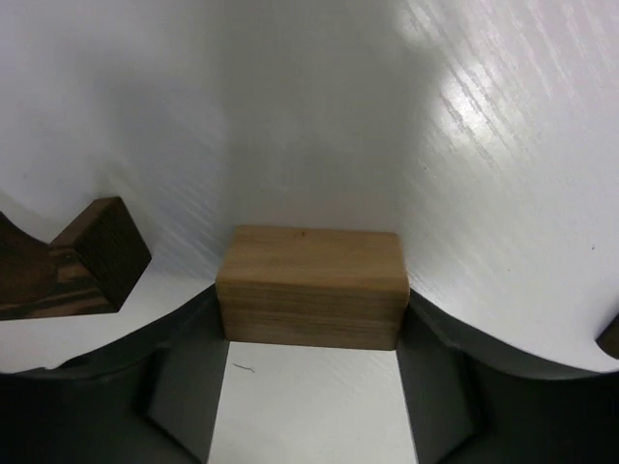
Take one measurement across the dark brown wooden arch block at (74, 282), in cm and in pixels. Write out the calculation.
Real size ~ 3.1 cm
Edges: (70, 224), (77, 315)
Apparent size = sqrt((77 - 70)**2 + (315 - 224)**2) = 91 px
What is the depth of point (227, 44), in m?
0.103
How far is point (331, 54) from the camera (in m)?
0.103
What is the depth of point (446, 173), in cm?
12.1
